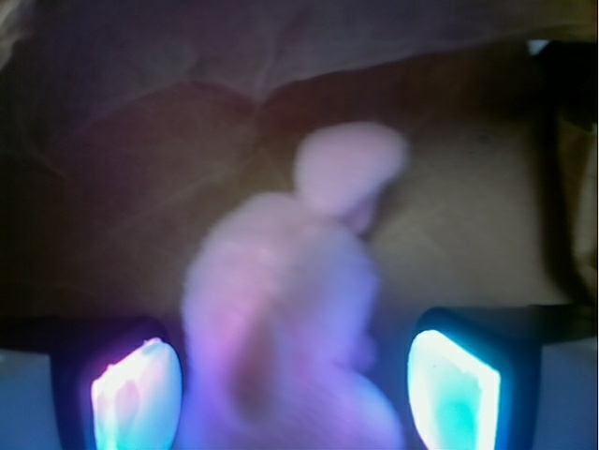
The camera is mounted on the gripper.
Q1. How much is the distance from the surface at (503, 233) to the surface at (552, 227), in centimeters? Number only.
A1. 1.4

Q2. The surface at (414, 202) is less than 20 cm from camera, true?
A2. Yes.

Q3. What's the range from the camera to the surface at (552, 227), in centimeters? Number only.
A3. 7.8

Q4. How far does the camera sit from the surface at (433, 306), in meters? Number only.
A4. 0.078

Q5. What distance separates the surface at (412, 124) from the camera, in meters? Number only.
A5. 0.084

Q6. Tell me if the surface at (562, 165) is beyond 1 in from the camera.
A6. Yes.

